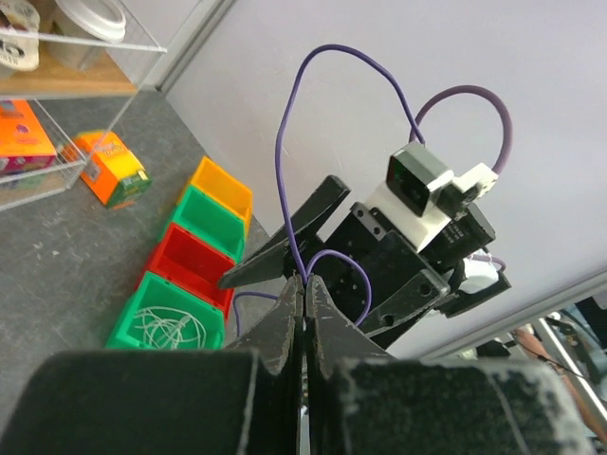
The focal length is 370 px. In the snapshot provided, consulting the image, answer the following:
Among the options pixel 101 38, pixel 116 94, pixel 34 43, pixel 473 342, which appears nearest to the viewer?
pixel 34 43

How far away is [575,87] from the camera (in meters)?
0.709

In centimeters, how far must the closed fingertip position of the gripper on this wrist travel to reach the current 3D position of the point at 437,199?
15.2

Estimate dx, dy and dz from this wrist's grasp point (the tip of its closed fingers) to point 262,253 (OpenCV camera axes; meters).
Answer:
(-0.033, -0.001, 0.129)

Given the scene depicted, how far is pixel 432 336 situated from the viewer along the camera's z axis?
0.951 metres

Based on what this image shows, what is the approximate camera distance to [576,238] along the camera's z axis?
0.777m

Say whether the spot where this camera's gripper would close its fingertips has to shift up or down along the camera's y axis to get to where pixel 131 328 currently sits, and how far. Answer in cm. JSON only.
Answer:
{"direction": "down", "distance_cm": 13.5}

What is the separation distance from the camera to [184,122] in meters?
1.045

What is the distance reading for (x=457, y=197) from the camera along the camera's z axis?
0.253 metres

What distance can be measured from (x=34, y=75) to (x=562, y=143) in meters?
0.875

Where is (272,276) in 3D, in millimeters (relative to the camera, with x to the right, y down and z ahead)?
(-30, 40, 308)

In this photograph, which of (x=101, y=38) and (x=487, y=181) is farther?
(x=101, y=38)

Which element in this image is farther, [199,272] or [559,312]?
[559,312]

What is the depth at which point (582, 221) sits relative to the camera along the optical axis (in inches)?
30.07

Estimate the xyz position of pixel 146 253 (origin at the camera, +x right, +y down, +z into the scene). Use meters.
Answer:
(-0.297, 0.046, 0.676)

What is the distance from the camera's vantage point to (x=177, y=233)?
26.28 inches

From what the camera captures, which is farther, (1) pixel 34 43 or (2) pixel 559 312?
(2) pixel 559 312

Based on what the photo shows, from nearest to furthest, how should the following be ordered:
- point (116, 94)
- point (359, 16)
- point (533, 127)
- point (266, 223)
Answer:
point (116, 94) < point (533, 127) < point (359, 16) < point (266, 223)

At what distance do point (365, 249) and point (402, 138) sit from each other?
62.0 cm

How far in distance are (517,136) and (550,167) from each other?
93mm

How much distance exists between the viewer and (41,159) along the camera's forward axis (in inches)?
19.84

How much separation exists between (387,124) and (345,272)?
63.8 centimetres

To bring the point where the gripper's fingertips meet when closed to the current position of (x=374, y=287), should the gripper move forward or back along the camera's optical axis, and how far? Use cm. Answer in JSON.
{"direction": "forward", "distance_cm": 13.4}

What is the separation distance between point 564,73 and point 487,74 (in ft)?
0.445

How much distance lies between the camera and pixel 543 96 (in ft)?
2.398

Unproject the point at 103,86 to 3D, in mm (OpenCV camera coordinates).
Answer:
(-258, -178, 462)

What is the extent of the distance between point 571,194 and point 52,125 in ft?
3.362
